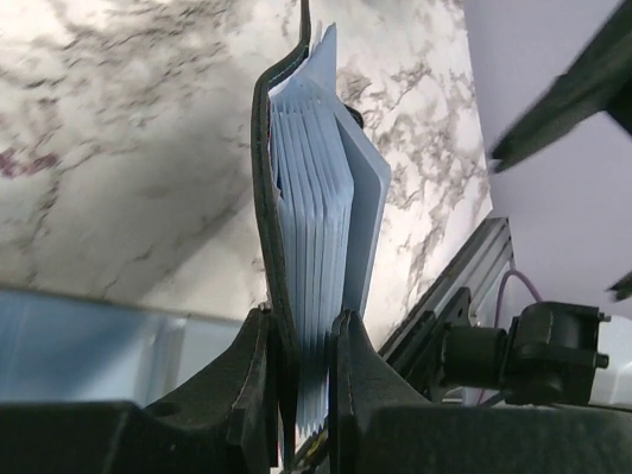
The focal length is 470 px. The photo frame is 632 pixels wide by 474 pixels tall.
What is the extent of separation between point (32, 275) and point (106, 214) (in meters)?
0.038

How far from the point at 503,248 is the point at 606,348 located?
1.089 ft

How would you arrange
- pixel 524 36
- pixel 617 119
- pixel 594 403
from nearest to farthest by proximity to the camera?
pixel 617 119 → pixel 594 403 → pixel 524 36

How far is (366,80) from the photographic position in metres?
0.388

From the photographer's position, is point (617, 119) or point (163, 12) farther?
point (163, 12)

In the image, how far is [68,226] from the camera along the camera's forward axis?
18.7 cm

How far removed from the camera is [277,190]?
0.316 feet

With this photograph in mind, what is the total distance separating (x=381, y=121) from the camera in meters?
0.406

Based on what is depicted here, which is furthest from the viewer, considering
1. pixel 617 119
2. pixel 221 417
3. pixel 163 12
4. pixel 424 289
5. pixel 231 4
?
pixel 424 289

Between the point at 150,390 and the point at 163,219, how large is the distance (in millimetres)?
78

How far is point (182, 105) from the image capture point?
0.774 feet

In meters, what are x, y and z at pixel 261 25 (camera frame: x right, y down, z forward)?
(-0.032, -0.127, 0.288)

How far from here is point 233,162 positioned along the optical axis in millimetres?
262

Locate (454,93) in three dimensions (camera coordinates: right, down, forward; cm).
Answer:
(16.6, -17.2, 56.2)

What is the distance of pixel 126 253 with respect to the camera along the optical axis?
20.7cm

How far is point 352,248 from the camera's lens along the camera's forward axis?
121 millimetres

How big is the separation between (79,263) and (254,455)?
0.145 metres

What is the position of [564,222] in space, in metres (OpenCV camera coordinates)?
(0.360, -0.021, 0.660)

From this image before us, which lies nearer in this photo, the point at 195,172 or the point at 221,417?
the point at 221,417

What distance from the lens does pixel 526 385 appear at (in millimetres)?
389

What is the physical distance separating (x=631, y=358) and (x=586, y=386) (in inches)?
1.63

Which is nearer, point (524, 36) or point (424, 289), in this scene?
point (424, 289)

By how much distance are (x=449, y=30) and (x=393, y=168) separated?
24.5 centimetres
